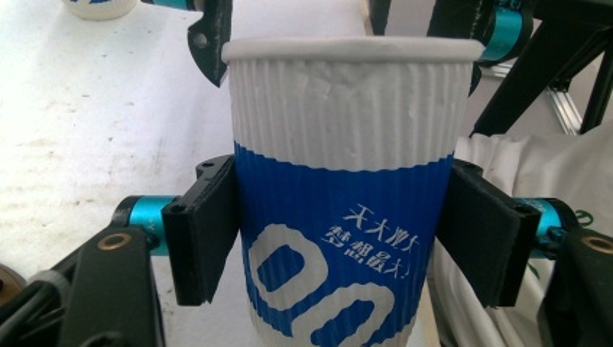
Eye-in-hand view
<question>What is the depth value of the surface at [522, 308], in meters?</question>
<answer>Around 0.232 m.</answer>
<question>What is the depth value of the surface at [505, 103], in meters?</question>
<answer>Around 0.439 m.</answer>
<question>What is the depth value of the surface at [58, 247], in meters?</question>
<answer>Around 0.177 m.</answer>
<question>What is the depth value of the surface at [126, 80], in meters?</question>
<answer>Around 0.239 m.</answer>
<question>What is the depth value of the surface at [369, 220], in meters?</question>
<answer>Around 0.066 m.</answer>
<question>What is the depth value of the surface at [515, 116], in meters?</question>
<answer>Around 0.452 m.</answer>
